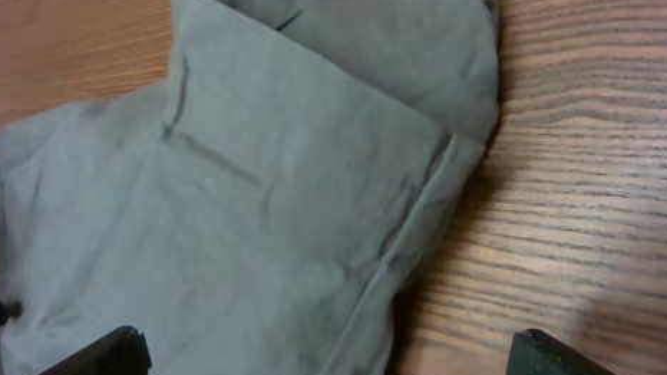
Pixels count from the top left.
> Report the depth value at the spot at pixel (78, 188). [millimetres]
It's 289 millimetres away.
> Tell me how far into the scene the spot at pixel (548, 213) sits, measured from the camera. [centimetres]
That's 15.3 centimetres.
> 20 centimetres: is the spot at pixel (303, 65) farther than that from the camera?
no
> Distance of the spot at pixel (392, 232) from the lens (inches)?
Looks like 5.8 inches.
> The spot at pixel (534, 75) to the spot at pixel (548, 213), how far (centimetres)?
~4.8 centimetres
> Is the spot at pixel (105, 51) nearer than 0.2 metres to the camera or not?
no
